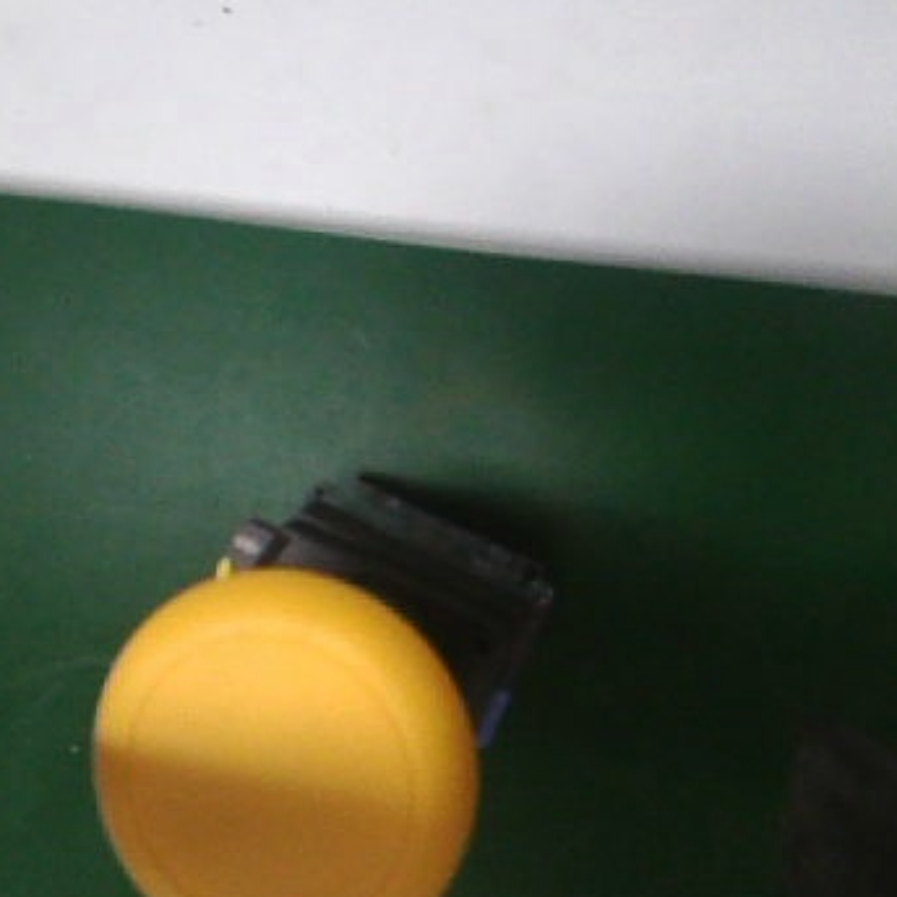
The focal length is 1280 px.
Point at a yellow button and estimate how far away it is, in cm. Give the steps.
Position in the image: (282, 734)
Endpoints: (97, 767), (475, 767)
Size in the image = 475 - 97 = 378 px
Real size ~ 3.8 cm
Depth = focal length * real size / size in the image = 1280 * 3.8 / 378 = 12.9 cm
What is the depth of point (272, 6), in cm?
25.7
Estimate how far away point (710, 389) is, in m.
0.179
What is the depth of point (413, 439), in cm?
19.1
